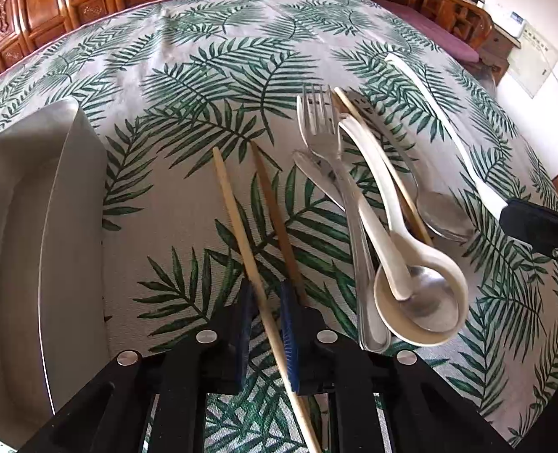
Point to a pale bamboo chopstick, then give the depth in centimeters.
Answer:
(238,227), 14.4 centimeters

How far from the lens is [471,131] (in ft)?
0.715

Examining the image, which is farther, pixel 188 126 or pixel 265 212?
pixel 188 126

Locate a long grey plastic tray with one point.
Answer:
(27, 231)

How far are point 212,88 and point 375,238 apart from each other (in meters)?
0.180

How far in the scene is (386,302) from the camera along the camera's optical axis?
12.2 cm

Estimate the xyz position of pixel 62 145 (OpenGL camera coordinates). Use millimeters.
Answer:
(-165, 62, -139)

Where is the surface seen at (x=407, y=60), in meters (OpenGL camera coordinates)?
(0.181, 0.228, -0.271)

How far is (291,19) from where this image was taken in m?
0.288

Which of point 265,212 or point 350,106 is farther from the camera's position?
point 350,106

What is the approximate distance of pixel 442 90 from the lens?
9.75 inches

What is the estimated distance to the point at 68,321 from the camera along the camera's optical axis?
0.254ft

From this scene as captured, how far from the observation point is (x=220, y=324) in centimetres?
8.5

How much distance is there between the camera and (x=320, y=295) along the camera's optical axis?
0.132 meters

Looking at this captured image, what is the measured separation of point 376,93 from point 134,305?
0.868 ft

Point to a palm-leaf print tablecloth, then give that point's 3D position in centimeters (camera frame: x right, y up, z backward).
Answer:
[191,76], at (-8.1, 14.2, -20.4)

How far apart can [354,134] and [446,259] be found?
0.098 metres

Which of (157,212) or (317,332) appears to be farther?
(157,212)

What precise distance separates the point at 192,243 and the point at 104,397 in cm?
9.8

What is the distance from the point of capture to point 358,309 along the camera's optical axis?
0.129 metres
